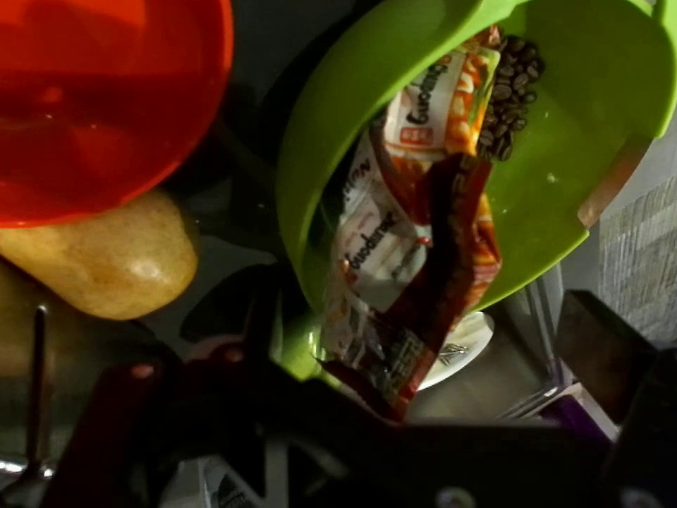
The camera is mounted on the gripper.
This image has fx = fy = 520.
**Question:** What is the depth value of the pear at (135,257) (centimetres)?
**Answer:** Around 21.8 centimetres

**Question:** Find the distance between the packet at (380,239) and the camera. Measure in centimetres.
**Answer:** Around 17.1 centimetres

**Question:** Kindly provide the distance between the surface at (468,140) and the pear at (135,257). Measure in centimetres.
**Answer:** Around 14.4 centimetres

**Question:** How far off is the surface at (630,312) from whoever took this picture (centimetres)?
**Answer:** Around 366.7 centimetres

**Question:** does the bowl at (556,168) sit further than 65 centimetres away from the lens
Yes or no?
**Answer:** No

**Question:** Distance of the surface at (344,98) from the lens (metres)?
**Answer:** Around 0.177 metres

